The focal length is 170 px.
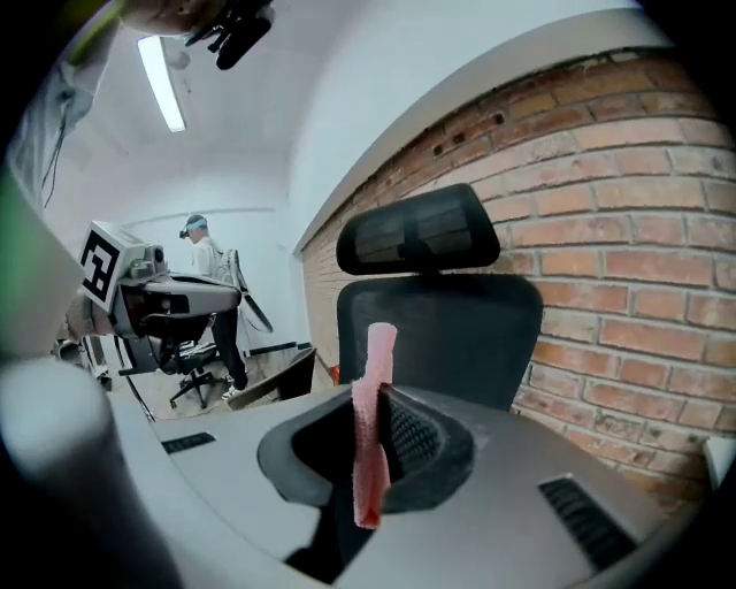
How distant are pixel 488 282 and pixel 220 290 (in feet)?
1.47

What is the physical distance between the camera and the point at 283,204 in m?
2.39

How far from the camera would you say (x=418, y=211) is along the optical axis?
13.00 inches

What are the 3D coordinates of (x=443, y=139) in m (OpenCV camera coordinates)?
(0.213, -0.454, 0.383)

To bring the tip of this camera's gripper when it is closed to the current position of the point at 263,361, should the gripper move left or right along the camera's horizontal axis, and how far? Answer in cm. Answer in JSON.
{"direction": "left", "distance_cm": 153.3}

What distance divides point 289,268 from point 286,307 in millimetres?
607

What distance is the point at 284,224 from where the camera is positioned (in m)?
2.43

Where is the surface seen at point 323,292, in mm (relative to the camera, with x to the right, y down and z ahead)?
(-441, -21, 1603)

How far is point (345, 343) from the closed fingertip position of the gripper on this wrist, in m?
0.46

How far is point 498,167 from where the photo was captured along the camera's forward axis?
284mm

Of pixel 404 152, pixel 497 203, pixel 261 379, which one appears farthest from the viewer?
pixel 261 379

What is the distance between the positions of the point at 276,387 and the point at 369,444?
2.387 feet

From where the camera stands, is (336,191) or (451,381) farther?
(336,191)

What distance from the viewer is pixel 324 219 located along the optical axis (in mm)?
1159

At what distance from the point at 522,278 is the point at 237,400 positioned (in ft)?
3.44

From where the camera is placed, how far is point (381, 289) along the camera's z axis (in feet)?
1.63

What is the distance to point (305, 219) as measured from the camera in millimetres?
1355

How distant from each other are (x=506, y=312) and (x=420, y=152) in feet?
1.79

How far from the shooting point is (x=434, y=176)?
1.456 ft

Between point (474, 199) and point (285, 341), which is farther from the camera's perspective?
point (285, 341)

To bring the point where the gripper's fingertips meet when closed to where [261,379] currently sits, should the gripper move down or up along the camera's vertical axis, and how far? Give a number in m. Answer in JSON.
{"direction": "down", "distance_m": 0.971}

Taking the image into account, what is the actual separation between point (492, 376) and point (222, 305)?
1.480 ft

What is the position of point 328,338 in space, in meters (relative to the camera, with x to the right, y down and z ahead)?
(-0.416, 0.432, 1.656)

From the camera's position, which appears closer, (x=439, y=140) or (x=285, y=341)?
(x=439, y=140)

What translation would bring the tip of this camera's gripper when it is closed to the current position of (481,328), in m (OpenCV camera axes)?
(0.234, 0.015, 0.210)

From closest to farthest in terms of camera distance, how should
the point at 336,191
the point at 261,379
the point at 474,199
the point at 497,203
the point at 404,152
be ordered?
the point at 474,199, the point at 497,203, the point at 404,152, the point at 336,191, the point at 261,379

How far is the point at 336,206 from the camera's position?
968mm
